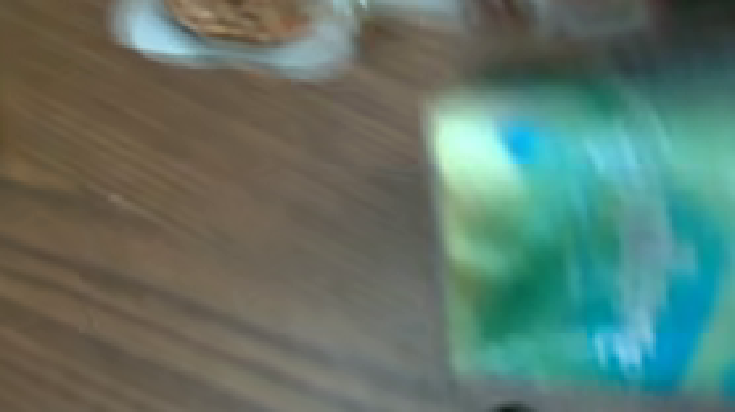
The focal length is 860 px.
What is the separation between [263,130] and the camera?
0.195 meters

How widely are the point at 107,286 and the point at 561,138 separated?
0.135 meters

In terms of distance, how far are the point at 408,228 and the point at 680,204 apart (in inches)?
2.51

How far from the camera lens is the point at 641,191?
5.55 inches

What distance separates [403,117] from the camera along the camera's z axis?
182 mm

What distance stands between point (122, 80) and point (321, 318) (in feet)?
0.248

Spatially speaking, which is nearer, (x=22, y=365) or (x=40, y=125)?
(x=40, y=125)

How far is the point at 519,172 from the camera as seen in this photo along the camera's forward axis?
0.488ft

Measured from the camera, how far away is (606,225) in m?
0.144

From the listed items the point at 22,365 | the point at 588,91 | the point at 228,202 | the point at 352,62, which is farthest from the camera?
the point at 22,365

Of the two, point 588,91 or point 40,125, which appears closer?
point 588,91

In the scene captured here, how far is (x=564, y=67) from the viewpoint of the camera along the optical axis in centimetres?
15.1

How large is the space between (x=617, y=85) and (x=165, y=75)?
0.107 metres

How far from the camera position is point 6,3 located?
21.3 cm

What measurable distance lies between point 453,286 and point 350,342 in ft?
0.166

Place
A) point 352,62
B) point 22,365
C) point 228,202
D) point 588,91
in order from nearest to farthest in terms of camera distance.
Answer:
point 588,91, point 352,62, point 228,202, point 22,365

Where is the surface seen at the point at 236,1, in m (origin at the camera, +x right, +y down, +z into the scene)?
(-0.026, -0.040, 0.164)

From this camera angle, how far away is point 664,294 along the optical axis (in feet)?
0.468

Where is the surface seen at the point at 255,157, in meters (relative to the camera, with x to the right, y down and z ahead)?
(-0.027, -0.012, 0.198)

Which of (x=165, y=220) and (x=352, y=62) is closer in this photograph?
(x=352, y=62)

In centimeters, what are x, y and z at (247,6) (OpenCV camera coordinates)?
(-2.4, -3.9, 16.3)

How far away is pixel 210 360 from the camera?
0.221 m

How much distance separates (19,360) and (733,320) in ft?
0.637
